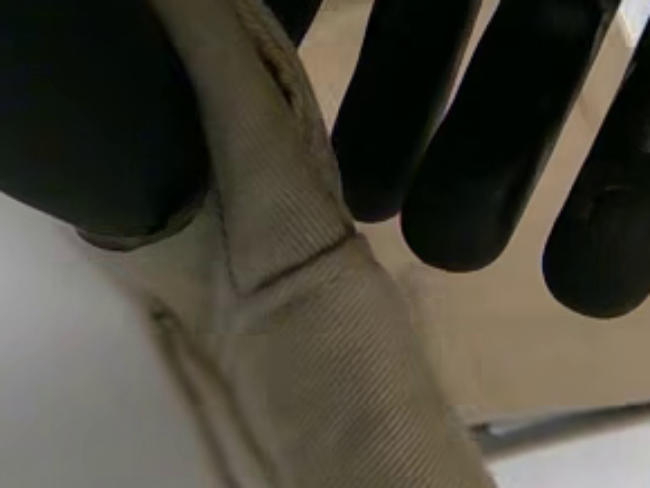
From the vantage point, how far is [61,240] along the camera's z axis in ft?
0.858

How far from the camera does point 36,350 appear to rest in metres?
0.248

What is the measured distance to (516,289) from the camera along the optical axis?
1.137ft

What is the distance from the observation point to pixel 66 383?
0.249m

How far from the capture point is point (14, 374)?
243mm

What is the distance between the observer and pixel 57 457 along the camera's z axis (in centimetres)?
24.2

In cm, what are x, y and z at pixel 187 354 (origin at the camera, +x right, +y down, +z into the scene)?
(-4.2, 3.4, 26.8)

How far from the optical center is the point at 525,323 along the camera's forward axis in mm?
345

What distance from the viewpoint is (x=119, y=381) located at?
0.844 feet

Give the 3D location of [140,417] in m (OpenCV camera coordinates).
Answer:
(-0.054, 0.051, 0.257)

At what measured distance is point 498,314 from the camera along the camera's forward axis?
0.339 m
